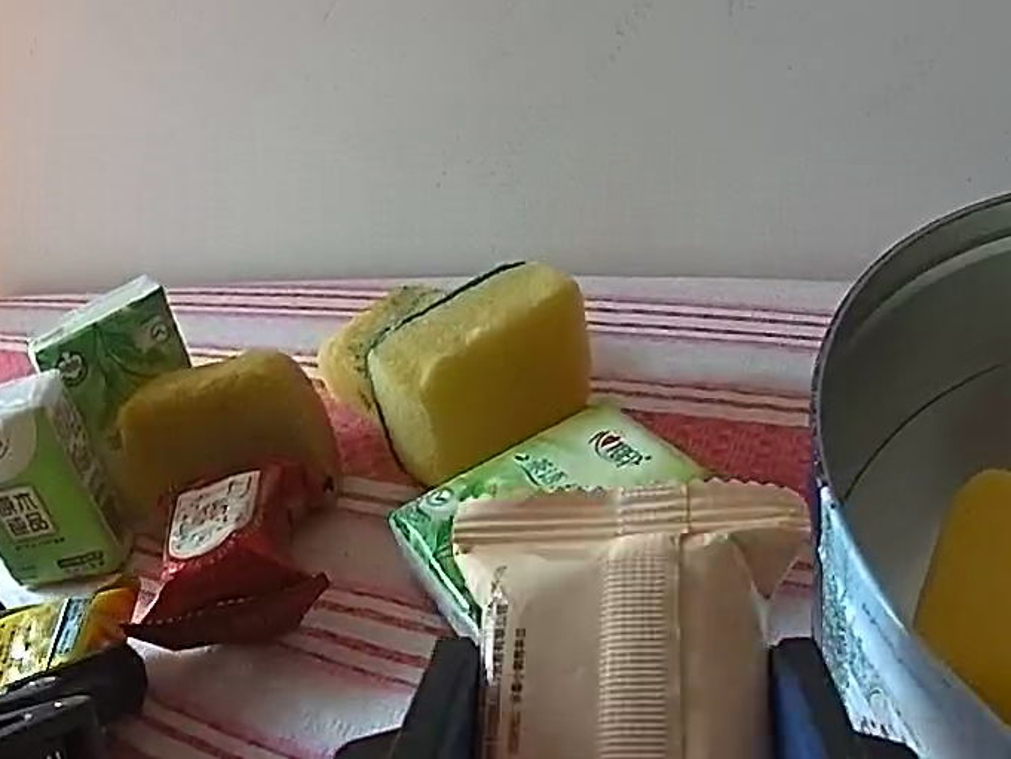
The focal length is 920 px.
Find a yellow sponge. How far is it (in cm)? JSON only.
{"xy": [489, 366], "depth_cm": 26.6}
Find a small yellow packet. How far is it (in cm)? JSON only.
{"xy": [27, 640], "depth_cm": 20.9}
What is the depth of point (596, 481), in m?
0.23
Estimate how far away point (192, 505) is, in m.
0.25
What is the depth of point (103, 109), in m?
0.44
